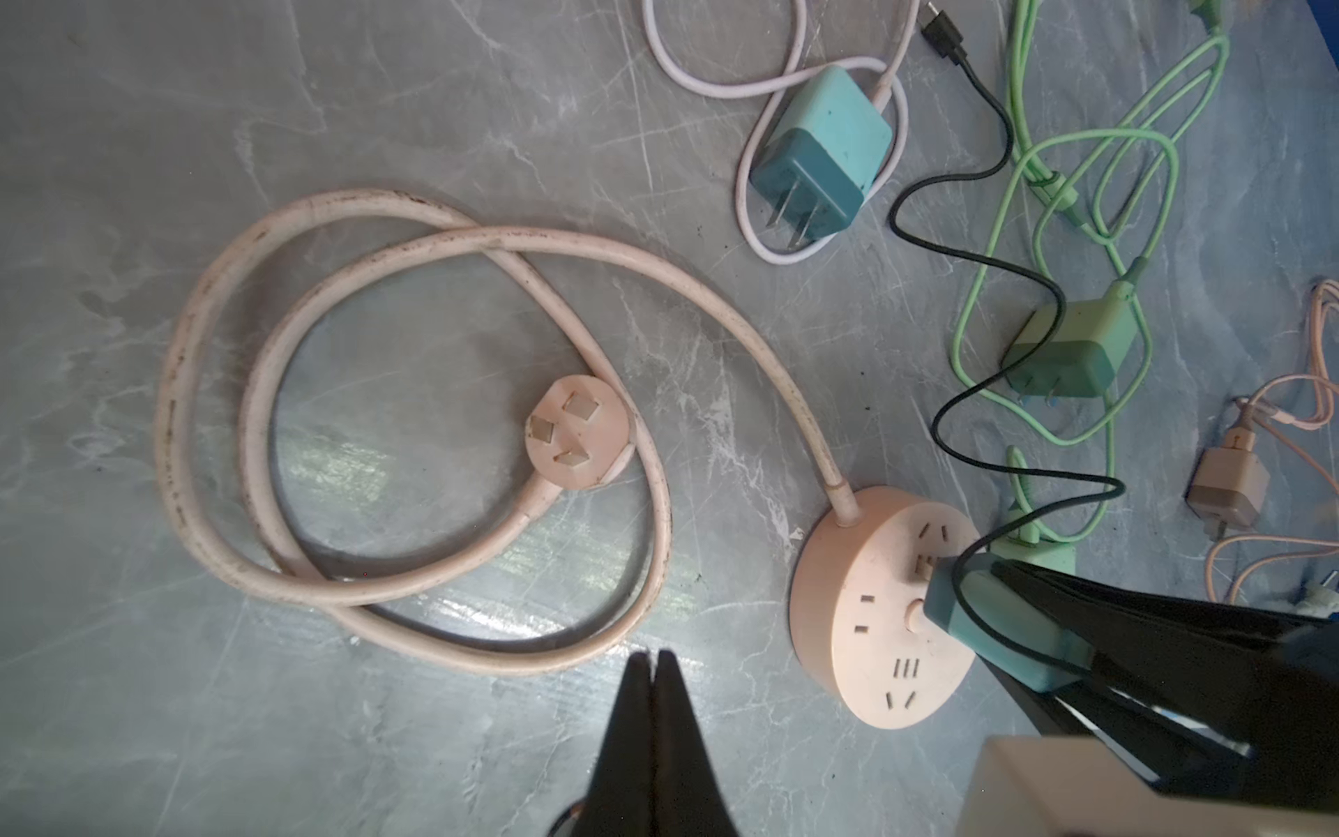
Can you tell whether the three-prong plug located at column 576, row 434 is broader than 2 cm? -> Yes
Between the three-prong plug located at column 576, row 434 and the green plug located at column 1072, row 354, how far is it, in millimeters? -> 249 mm
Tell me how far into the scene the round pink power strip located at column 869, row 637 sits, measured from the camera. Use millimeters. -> 205 mm
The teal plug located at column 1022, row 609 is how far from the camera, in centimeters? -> 16.5 cm
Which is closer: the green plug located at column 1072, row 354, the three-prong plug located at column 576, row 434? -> The three-prong plug
